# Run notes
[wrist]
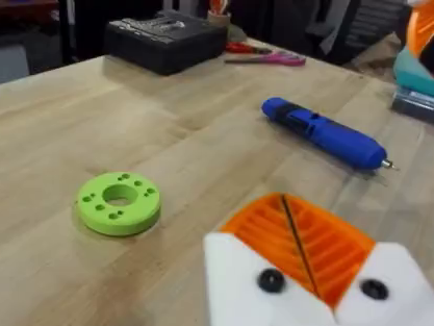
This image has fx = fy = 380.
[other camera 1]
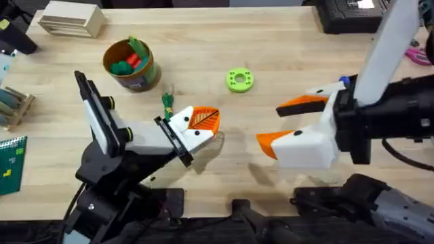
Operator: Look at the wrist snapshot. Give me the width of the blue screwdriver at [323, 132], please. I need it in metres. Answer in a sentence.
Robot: To grasp the blue screwdriver at [323, 132], the gripper must open about 0.043 meters.
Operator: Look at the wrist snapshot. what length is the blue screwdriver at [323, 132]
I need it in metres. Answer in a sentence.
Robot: The longest visible dimension of the blue screwdriver at [323, 132] is 0.212 meters.
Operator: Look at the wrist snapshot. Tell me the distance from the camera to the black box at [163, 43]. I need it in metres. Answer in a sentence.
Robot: The range from the camera to the black box at [163, 43] is 0.700 meters.
